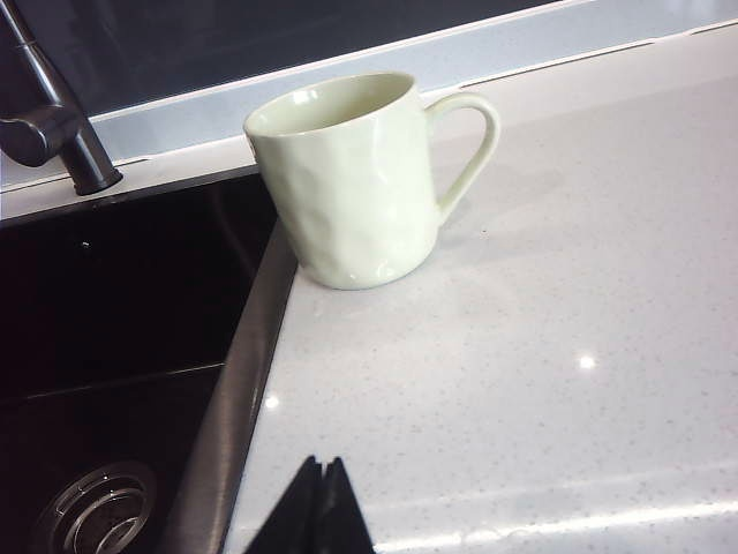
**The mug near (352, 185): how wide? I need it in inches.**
Something like 4.8 inches.

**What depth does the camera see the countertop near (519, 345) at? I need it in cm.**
Depth: 22.4 centimeters.

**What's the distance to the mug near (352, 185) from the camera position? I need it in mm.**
Approximately 247 millimeters.

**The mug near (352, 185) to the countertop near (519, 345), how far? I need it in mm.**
Close to 105 millimeters.

